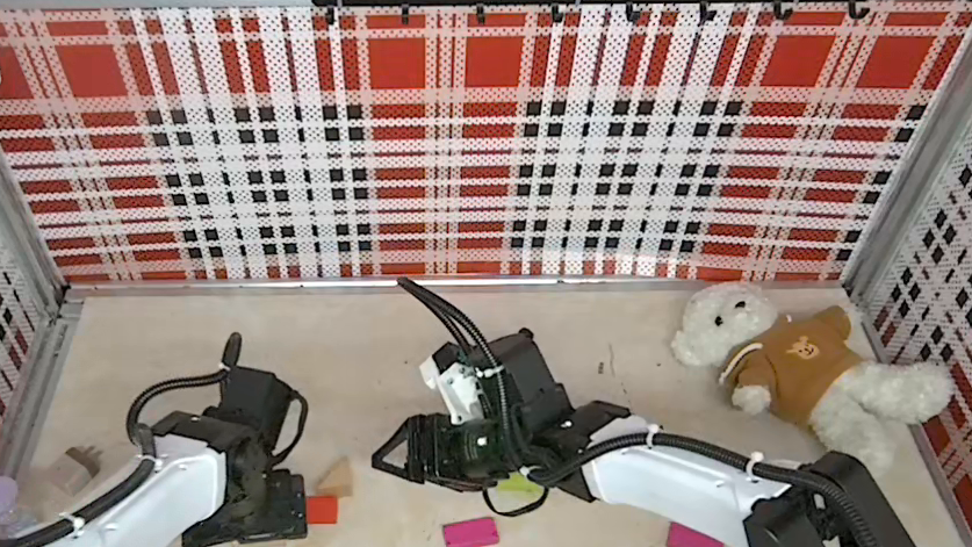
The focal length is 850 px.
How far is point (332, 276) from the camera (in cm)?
128.9
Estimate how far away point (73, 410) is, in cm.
111.6
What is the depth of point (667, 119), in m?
1.08
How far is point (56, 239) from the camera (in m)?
1.21
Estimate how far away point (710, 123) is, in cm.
109.0
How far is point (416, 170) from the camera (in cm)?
114.1
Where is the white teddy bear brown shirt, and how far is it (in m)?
(805, 372), 1.030 m
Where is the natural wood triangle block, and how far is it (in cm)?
(339, 477), 101.2 cm
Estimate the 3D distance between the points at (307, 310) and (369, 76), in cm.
35.5
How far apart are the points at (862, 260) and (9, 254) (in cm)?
120.0
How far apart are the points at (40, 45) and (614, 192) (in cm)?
74.6
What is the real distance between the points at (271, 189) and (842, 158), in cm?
76.0
